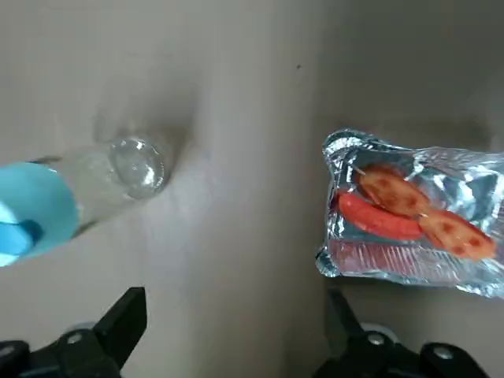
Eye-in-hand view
**A puck slides from the aluminum foil pan located at [461, 180] horizontally toward the left border of the image. Will it go over the image's central vertical line?**
Yes

**Is the bottle located at [55, 197] inside a full-height crop that spans from the image's right edge to the gripper?**
No

